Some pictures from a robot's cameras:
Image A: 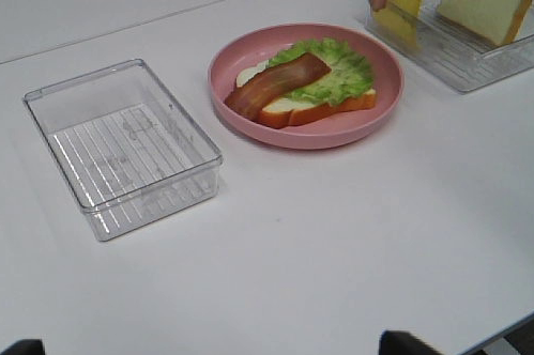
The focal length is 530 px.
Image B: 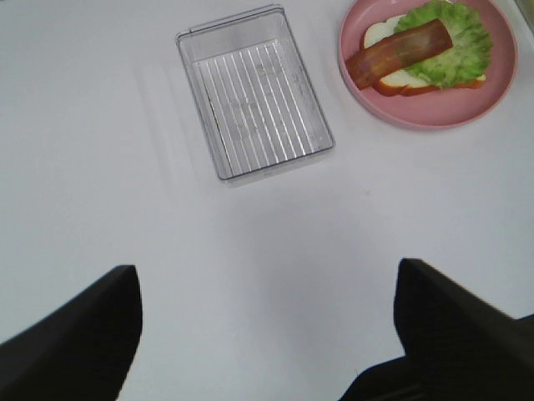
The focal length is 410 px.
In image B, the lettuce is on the right.
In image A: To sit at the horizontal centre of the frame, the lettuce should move left.
